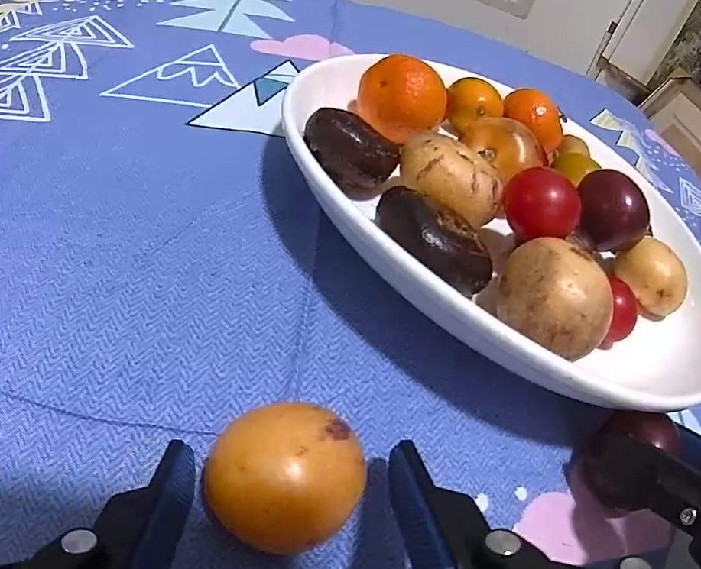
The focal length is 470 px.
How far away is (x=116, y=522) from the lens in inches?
2.92

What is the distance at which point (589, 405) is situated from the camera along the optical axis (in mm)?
174

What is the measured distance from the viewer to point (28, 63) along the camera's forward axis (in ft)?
0.771

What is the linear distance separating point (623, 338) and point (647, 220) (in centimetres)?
6.2

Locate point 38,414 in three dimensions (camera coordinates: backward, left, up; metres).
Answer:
(-0.110, 0.089, -0.036)

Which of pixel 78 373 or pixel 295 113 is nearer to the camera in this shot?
pixel 78 373

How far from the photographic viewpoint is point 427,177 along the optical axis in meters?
0.174

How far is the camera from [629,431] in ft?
0.449

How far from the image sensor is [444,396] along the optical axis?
15.6 cm

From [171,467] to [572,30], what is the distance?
1.554 metres

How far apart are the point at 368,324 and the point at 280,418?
0.218ft

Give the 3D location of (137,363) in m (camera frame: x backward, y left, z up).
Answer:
(-0.131, 0.064, -0.023)

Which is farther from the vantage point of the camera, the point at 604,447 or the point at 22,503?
the point at 604,447

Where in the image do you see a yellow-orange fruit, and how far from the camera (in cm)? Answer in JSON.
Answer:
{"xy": [285, 477], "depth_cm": 9.6}

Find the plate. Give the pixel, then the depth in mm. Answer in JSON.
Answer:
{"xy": [528, 361], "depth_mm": 127}

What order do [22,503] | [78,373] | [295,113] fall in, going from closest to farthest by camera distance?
1. [22,503]
2. [78,373]
3. [295,113]

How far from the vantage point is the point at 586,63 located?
1.260 m

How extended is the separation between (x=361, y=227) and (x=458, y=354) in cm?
6.5

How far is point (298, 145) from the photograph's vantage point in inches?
6.30
